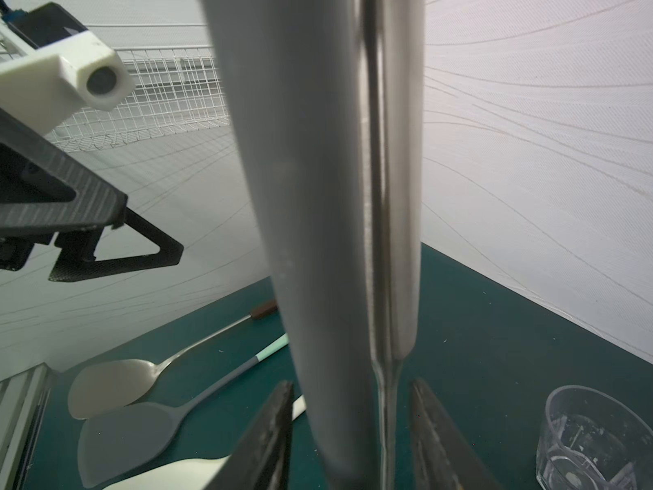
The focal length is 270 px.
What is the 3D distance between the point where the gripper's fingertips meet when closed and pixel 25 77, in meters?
0.194

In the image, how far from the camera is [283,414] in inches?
3.39

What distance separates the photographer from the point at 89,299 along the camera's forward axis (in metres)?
0.513

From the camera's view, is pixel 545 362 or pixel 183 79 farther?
pixel 183 79

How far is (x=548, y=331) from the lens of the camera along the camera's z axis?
43.3 centimetres

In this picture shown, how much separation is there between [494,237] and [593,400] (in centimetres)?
30.5

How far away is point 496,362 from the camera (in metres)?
0.400

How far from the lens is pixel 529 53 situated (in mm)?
367

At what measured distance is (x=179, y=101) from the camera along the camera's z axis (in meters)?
0.471

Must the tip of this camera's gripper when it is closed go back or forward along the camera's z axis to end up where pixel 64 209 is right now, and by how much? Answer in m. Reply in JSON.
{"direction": "forward", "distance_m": 0.021}

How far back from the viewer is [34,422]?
16.84 inches

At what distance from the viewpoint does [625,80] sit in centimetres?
29.8

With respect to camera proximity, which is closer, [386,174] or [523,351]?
[386,174]

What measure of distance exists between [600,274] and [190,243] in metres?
0.710

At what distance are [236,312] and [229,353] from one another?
0.096 metres

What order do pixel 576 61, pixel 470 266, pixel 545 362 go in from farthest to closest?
pixel 470 266, pixel 545 362, pixel 576 61

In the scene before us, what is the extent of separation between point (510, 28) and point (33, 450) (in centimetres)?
84.4

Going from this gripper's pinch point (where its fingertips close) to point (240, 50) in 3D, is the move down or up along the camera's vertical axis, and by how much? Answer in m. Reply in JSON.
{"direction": "up", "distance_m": 0.077}

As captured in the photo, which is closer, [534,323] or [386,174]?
[386,174]

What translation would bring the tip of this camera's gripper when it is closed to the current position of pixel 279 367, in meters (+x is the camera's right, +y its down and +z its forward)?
(-0.080, 0.130, 0.347)

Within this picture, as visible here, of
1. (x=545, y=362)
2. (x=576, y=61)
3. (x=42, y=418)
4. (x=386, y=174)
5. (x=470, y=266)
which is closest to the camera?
(x=386, y=174)

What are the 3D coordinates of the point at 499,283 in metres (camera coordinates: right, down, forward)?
(0.354, 0.072, 0.535)

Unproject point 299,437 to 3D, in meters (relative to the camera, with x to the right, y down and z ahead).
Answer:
(-0.032, 0.225, 0.355)

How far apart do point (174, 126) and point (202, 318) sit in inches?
12.98

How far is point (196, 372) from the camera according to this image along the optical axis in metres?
0.456

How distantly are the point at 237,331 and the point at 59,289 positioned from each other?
0.938 feet

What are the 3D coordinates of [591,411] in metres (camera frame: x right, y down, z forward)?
(0.266, 0.156, 0.258)
